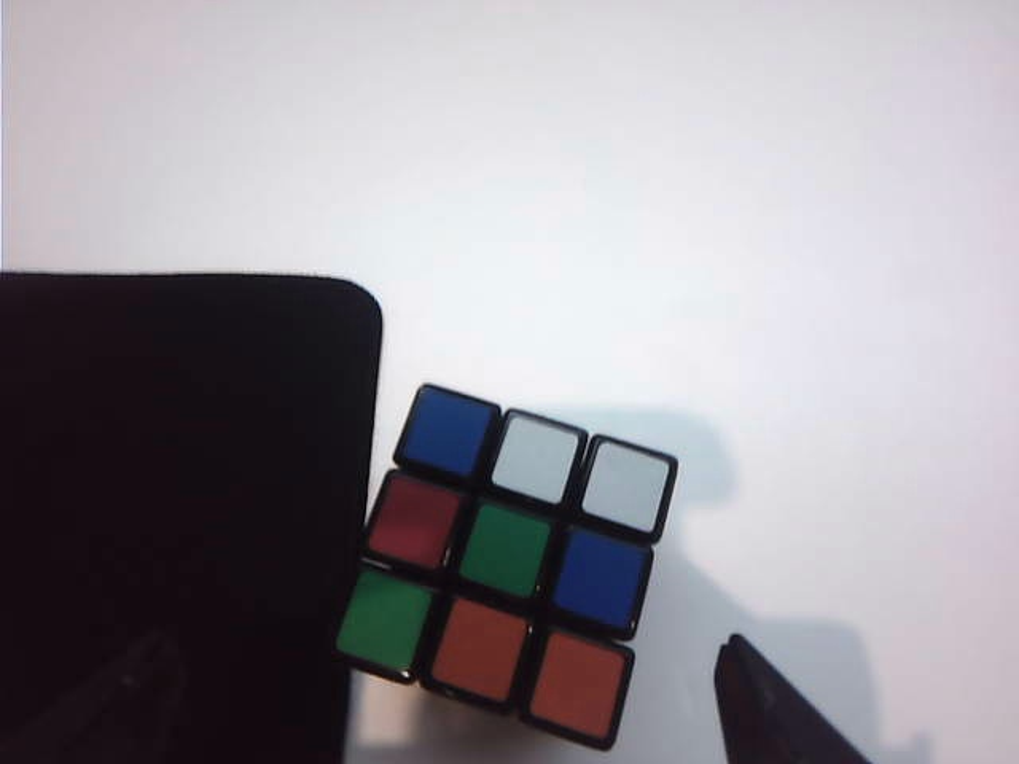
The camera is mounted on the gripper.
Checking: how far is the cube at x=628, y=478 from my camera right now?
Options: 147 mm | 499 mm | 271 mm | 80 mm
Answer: 147 mm
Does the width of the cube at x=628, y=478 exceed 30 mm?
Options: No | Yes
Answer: No
